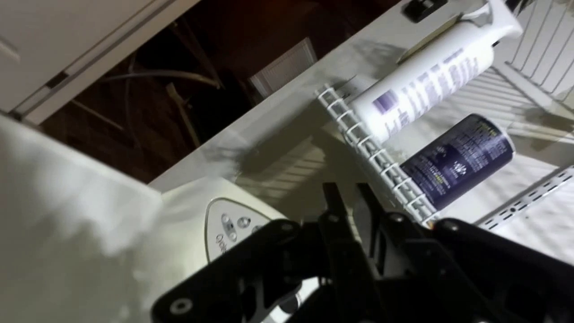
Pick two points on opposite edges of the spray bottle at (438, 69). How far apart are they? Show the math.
True size ≈ 8.4 cm
Opposite edges: (420, 45), (454, 91)
Size in the image = √((454 - 420)² + (91 - 45)²) = 57 px
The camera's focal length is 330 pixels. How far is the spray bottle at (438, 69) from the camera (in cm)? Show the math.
Depth = focal length · true size / size in the image = 330 · 8.4 / 57 = 48.6 cm
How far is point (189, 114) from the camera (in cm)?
407.8
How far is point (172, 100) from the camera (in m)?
3.886
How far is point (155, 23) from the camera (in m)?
1.439
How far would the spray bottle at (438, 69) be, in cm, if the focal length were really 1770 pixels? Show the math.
Depth = focal length · true size / size in the image = 1770 · 8.4 / 57 = 260.8 cm
